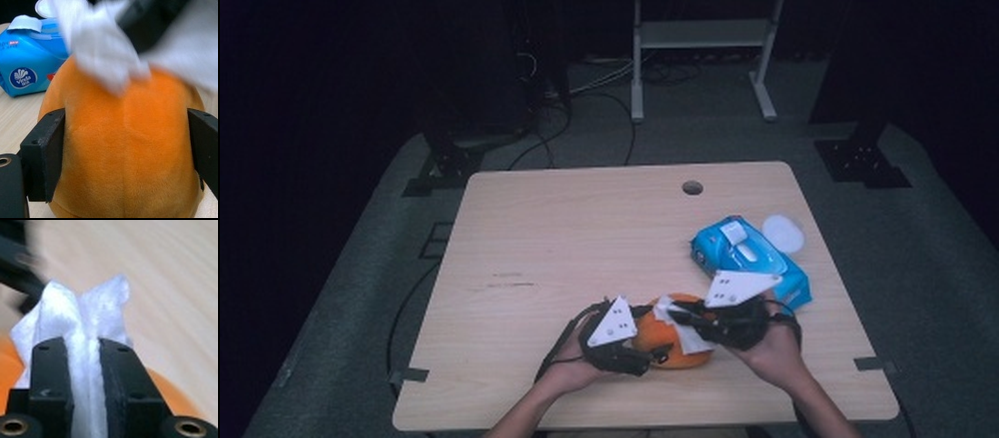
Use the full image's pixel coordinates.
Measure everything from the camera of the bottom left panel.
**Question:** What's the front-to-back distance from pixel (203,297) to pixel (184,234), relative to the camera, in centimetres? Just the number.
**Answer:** 6.3

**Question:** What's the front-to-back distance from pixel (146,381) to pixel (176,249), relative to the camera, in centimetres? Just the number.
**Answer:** 30.6

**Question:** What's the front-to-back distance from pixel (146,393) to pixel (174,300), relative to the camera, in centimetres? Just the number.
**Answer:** 26.1

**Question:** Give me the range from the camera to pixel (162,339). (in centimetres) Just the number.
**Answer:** 30.2

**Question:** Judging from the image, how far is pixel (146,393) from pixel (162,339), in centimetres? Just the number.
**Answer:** 22.8

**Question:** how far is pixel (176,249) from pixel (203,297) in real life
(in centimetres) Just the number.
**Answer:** 6.8

